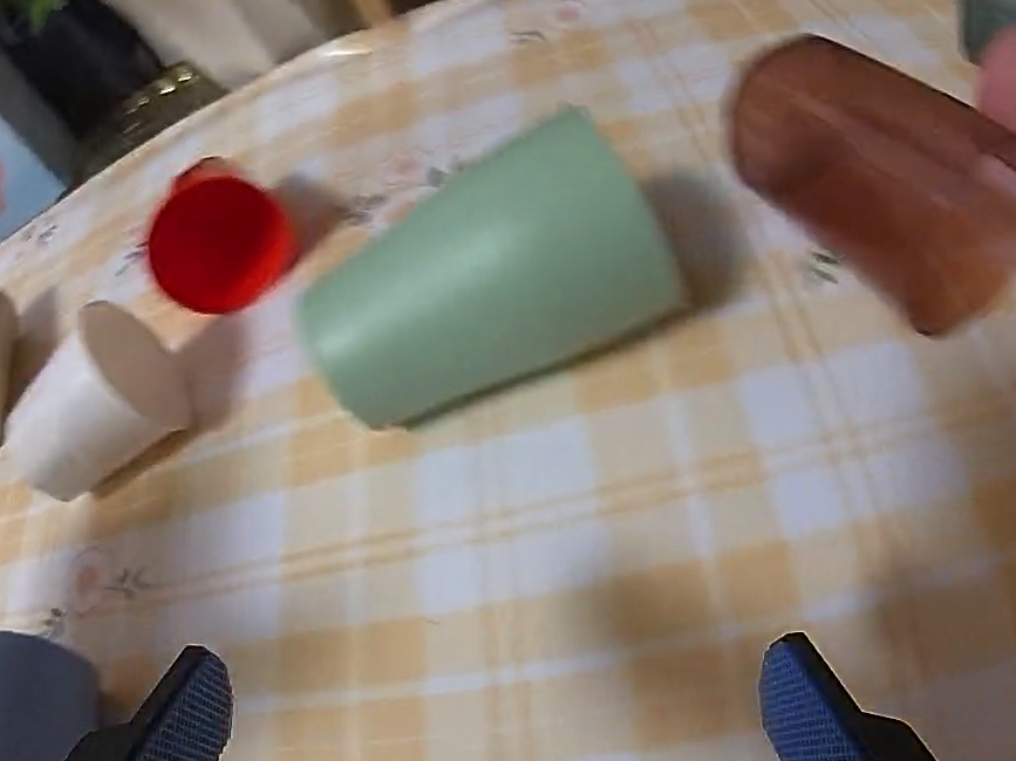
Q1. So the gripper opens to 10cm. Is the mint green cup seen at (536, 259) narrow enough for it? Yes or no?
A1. yes

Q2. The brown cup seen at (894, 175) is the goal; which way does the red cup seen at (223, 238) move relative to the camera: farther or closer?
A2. closer

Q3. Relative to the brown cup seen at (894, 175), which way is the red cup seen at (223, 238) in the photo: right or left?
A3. left

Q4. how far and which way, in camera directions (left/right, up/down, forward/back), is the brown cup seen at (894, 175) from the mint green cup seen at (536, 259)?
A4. right: 10cm, up: 2cm and back: 3cm

